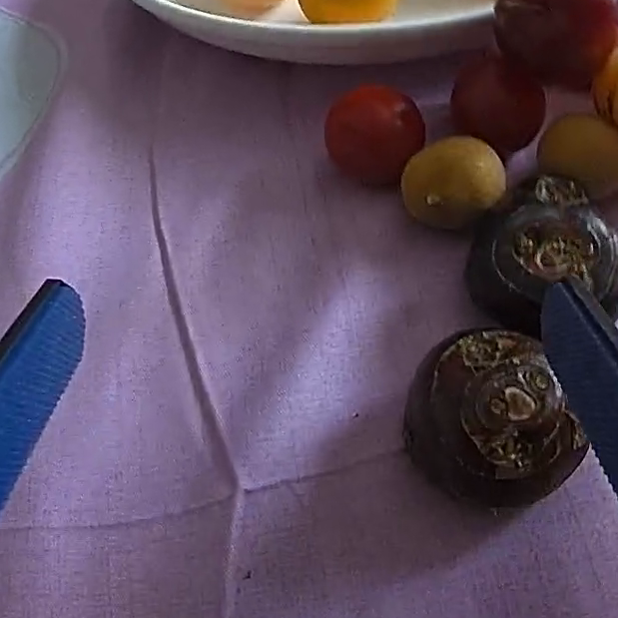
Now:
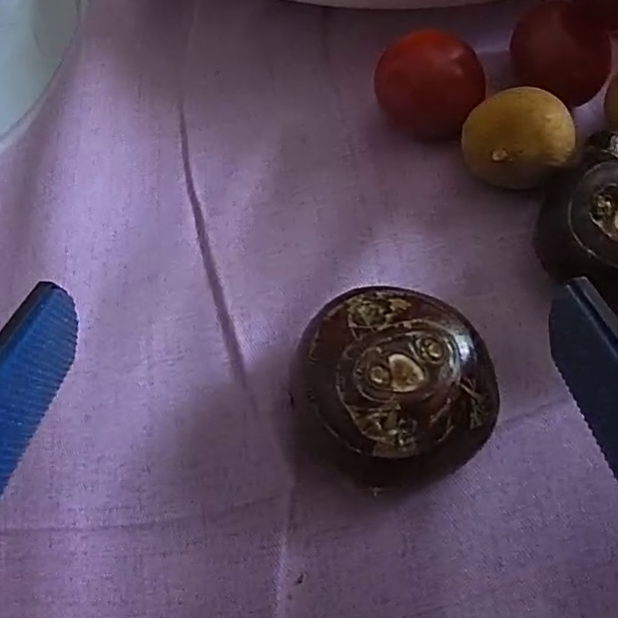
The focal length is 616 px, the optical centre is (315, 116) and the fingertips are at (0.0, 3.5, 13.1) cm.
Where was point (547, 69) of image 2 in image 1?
[483, 120]
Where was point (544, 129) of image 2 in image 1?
[475, 175]
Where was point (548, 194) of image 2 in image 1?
[477, 234]
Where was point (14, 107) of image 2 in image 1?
out of view
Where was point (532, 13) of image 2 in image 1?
[470, 68]
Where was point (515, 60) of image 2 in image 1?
[454, 111]
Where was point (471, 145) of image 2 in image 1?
[409, 190]
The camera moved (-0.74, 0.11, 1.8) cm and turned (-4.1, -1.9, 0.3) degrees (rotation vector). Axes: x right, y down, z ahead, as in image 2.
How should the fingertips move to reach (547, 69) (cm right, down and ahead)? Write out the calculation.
In image 1: (483, 120)
Lens distortion: too large to triangulate
Depth by eye: about 16.1 cm
Right of the camera: about 6.4 cm
Down from the camera: about -1.3 cm
From the fingertips = (right, down, depth) - fingertips = (6.4, -1.3, 16.1) - (0.0, 3.5, 13.1) = (6.4, -4.8, 3.0) cm
Would closing now pinch that exact spot? no
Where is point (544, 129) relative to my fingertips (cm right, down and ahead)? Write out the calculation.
In image 1: (475, 175)
Lens distortion: too large to triangulate
Depth by eye: about 14.4 cm
Right of the camera: about 5.6 cm
Down from the camera: about 0.3 cm
From the fingertips = (right, down, depth) - fingertips = (5.6, 0.3, 14.4) - (0.0, 3.5, 13.1) = (5.6, -3.2, 1.3) cm
Would closing now pinch that exact spot? no
